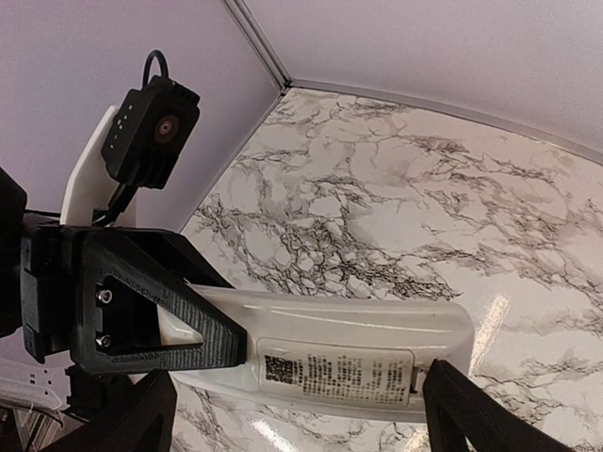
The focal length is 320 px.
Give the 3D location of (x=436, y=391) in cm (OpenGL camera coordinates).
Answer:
(4.4, -5.2, -8.5)

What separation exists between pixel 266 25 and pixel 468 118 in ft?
1.534

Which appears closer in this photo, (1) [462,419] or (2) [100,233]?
(1) [462,419]

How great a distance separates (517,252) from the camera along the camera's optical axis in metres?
0.350

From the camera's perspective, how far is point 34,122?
415mm

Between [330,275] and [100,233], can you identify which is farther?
[330,275]

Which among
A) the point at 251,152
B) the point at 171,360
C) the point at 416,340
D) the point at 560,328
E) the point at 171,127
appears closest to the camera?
the point at 416,340

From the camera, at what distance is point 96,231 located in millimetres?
122

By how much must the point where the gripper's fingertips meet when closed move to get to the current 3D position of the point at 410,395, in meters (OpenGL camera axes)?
(0.038, -0.009, -0.004)

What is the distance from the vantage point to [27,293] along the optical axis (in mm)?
111

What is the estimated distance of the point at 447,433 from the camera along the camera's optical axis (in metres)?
0.077

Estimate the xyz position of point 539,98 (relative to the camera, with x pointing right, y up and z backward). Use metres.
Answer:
(0.373, 0.191, -0.371)

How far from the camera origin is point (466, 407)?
0.067 meters

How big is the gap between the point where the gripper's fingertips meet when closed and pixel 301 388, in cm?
1.7

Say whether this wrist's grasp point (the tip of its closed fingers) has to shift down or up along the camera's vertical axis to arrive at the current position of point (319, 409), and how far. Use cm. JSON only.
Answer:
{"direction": "down", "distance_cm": 1.9}

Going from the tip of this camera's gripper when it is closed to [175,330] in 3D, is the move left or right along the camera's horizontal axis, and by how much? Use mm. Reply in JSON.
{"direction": "left", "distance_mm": 52}

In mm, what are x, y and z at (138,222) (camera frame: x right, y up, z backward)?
(-324, 2, -628)

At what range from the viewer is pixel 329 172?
21.56 inches

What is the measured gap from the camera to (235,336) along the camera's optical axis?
114 mm

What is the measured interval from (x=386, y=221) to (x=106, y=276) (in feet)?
1.312

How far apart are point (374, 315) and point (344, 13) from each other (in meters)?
0.551

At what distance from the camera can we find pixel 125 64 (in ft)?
1.636

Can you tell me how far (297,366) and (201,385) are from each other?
0.053 meters

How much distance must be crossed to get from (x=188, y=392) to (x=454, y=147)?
578 mm

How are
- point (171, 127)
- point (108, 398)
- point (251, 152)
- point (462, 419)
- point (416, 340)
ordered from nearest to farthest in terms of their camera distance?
point (462, 419)
point (416, 340)
point (171, 127)
point (108, 398)
point (251, 152)

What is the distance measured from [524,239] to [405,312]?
364 millimetres

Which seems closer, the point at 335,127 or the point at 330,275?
the point at 330,275
